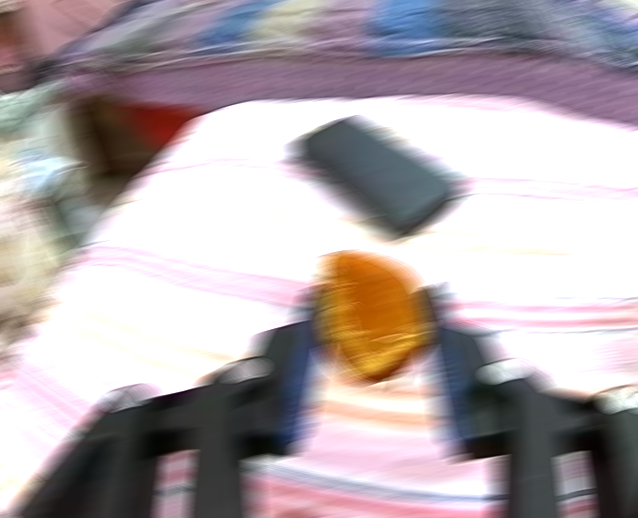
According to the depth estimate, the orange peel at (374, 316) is 0.110 m from the camera.
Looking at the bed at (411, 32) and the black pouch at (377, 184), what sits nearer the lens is the black pouch.
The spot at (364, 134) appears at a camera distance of 0.360 m.
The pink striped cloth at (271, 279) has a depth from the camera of 0.279 m.
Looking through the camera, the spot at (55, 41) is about 1.085 m away.
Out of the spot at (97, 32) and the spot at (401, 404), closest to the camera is the spot at (401, 404).
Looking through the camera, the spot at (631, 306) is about 0.210 m away.
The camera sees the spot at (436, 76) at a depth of 0.749 m.
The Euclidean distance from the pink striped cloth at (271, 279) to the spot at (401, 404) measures 0.126 m.
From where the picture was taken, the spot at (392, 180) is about 0.318 m away.
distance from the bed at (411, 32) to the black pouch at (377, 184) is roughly 0.627 m
